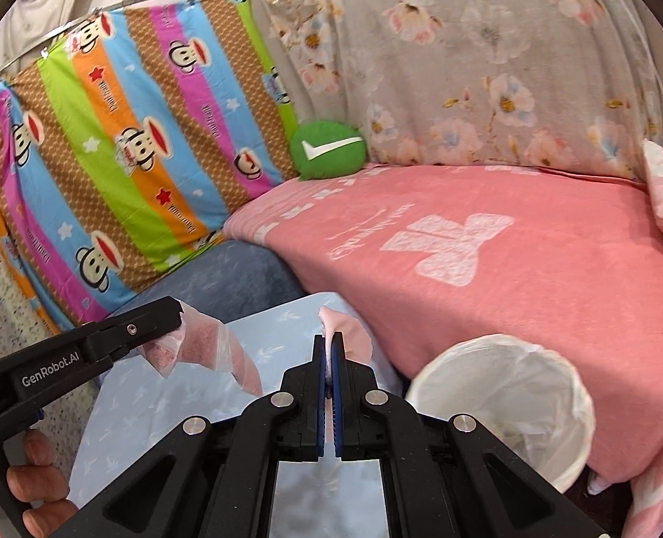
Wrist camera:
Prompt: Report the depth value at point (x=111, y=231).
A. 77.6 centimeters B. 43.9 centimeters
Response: A.

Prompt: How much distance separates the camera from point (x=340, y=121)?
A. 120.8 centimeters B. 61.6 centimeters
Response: A.

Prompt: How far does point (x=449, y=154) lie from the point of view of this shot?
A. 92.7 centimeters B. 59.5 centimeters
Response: A.

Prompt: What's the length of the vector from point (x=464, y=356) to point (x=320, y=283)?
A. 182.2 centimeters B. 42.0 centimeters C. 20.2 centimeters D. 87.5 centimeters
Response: B.

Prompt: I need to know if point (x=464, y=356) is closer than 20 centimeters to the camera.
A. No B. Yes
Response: A.

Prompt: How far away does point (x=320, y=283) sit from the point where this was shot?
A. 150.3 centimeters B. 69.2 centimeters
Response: B.

